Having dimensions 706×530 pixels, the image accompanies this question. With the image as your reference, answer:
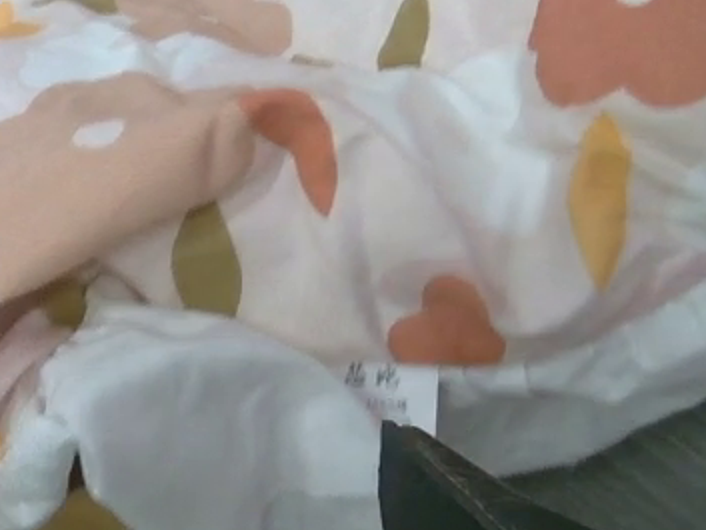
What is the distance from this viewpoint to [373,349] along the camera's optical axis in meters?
0.205

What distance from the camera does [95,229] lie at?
18.3cm

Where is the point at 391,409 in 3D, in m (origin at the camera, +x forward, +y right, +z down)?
(0.210, 0.008, 0.035)

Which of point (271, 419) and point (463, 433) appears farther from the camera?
point (463, 433)

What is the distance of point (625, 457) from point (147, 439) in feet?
0.609

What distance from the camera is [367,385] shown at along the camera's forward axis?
208 mm

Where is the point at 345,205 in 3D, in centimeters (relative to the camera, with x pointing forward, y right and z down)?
(19.5, -0.3, -1.3)

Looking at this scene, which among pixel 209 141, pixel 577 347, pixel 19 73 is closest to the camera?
pixel 209 141

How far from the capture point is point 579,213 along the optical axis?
19.6 cm

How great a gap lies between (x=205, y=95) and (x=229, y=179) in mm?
26

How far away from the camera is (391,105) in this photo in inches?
8.25

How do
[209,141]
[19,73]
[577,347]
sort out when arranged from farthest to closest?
[19,73] > [577,347] > [209,141]

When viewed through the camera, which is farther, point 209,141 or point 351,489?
point 351,489

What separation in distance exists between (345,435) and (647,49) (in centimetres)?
10.4

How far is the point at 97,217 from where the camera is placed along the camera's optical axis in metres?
0.183

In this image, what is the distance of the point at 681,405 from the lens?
24.5 cm

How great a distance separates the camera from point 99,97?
0.208 m

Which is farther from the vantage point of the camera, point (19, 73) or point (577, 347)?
point (19, 73)

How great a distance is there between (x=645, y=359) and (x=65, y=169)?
0.137 meters

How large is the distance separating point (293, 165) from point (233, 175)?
0.014 meters

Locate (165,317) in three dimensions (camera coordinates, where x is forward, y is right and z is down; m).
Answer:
(0.207, -0.046, 0.013)

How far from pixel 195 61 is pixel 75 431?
10.2 centimetres

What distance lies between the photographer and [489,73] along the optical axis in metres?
0.219
